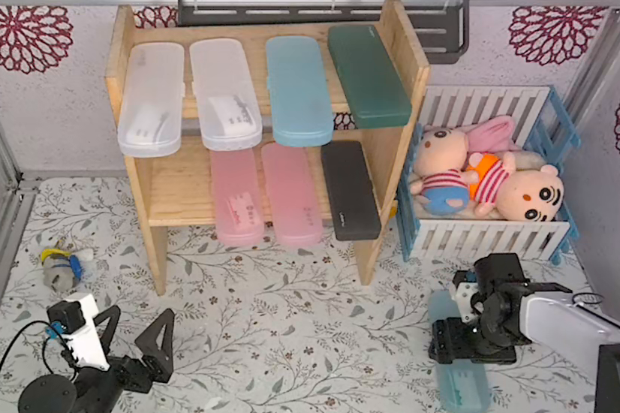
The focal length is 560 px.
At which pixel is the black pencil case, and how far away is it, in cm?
(353, 199), 89.6 cm
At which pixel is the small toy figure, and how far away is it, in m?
(61, 271), 1.018 m
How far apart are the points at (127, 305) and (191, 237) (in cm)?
19.3
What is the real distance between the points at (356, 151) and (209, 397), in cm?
47.9
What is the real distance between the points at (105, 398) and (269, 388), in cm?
35.0
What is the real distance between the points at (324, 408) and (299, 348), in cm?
11.2
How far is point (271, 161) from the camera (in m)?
0.945
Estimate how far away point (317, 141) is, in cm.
67.2
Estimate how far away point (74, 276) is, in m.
1.032
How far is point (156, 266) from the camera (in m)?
0.970
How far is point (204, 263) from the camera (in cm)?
109.3
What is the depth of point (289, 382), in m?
0.934
